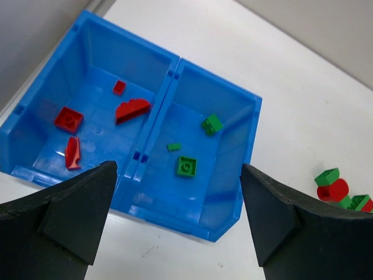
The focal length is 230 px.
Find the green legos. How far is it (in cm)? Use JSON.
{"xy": [186, 167], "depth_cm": 40.8}
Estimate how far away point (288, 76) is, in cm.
58.6
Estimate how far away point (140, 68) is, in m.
0.38
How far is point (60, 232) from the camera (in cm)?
8.5
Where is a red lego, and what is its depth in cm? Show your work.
Location: (69, 118)
Opposite edges: (64, 130), (74, 110)
Size in pixels = √((74 − 64)² + (130 − 110)²) = 22 px
True size ≈ 3.5 cm
Distance = focal length × true size / size in pixels = 230 × 3.5 / 22 = 36.6 cm
